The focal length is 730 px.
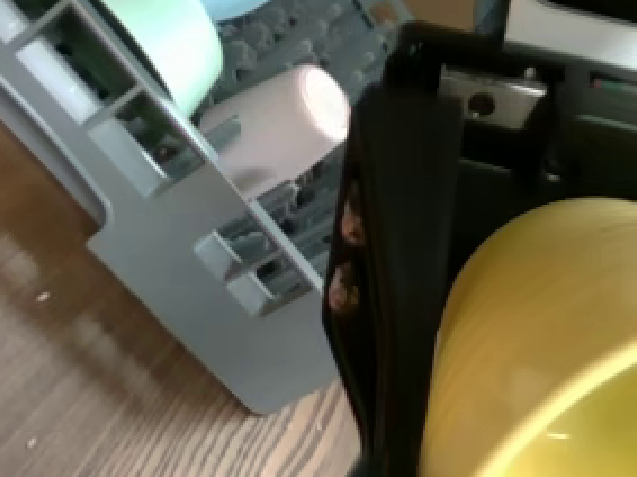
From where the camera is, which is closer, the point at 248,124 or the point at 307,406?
the point at 248,124

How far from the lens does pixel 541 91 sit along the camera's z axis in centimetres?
14.4

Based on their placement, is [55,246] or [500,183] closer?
[500,183]

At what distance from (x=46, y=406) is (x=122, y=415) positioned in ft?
0.144

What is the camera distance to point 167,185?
412mm

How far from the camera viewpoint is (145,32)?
37.1cm

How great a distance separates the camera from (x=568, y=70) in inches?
5.59

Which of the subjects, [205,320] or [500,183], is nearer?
[500,183]

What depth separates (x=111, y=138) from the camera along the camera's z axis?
0.406 metres

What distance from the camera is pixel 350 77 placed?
0.718 metres

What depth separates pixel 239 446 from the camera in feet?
1.531

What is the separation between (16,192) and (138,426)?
144mm

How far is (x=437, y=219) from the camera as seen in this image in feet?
0.388

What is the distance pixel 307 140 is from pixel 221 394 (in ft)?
0.553

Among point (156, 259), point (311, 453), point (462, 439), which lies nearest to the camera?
point (462, 439)

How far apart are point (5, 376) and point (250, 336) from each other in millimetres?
134

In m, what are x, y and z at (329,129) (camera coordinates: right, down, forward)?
(0.008, -0.070, 0.472)

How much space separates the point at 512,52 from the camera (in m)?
0.146

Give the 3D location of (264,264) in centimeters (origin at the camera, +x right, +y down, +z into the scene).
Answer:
(-2.9, 1.5, 42.5)

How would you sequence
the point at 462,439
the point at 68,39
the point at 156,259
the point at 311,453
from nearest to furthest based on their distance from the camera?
the point at 462,439 → the point at 68,39 → the point at 156,259 → the point at 311,453

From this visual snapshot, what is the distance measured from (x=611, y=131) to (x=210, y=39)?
30.4 cm

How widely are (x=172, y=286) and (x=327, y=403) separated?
16.9 centimetres

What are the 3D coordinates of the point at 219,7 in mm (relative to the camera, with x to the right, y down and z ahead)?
(-67, -160, 518)
